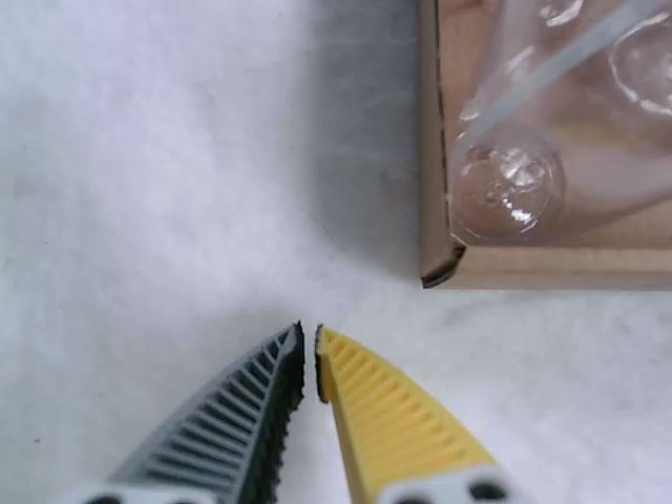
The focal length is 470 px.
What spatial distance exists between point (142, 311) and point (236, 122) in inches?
2.78

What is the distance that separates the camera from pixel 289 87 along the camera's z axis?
16.2 centimetres

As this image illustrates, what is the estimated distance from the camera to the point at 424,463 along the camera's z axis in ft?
0.286

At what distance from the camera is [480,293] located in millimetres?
153

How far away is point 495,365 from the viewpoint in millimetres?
150

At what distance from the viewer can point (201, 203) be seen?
16.0 centimetres

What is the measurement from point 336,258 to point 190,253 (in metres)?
0.049

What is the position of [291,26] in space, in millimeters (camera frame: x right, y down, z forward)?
(-16, -79, 166)

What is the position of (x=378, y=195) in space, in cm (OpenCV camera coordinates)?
(1.4, -1.9, 15.8)

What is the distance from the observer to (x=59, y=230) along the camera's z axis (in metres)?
0.160

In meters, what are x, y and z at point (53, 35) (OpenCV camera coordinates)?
(-0.101, -0.077, 0.168)

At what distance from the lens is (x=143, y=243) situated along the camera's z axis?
0.158 metres

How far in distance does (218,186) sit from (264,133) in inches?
0.93

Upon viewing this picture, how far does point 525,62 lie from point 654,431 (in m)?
0.123

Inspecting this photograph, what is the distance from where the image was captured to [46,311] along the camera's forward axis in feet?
0.511

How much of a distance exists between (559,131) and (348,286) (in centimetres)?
8.6

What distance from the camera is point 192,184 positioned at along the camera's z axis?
6.32 inches

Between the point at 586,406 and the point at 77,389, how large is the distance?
0.159 metres
